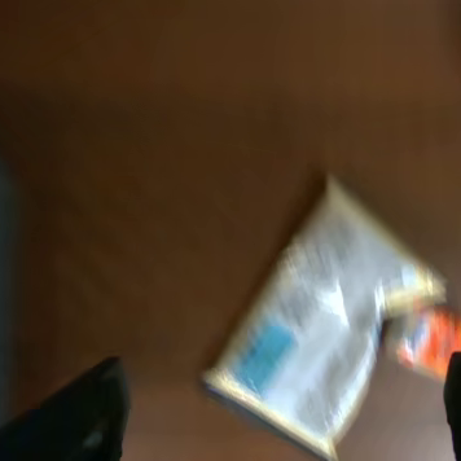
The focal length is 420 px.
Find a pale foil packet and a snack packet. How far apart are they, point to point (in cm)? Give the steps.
Pale foil packet: pixel (295, 364), depth ≈ 36.9 cm
Snack packet: pixel (427, 333), depth ≈ 38.1 cm
Difference in the image plane ≈ 12.2 cm
Depth difference = 38.1 - 36.9 = 1.2 cm
Distance = √(difference in the image plane² + depth difference²) = √(12.2² + 1.2²) = 12.3 cm
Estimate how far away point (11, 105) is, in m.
0.374
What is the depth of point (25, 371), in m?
0.374
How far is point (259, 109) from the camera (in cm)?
39.6
